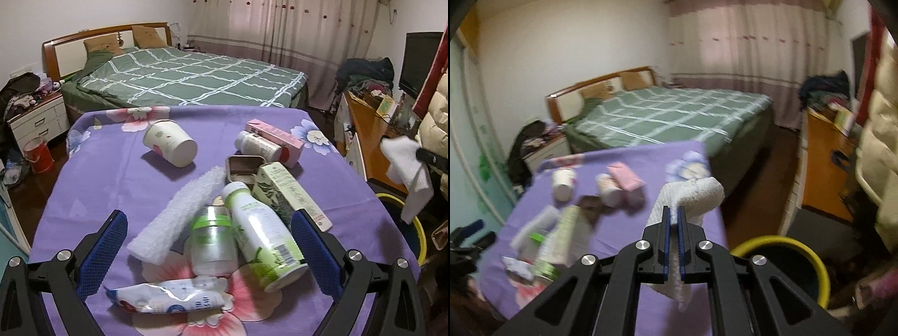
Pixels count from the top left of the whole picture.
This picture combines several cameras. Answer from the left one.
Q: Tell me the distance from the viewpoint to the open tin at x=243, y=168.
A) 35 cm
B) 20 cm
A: A)
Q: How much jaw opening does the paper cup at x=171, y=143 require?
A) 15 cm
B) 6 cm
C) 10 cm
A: B)
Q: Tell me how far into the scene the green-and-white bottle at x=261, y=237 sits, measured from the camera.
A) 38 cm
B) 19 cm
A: B)
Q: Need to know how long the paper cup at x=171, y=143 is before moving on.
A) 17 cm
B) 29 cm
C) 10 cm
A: C)
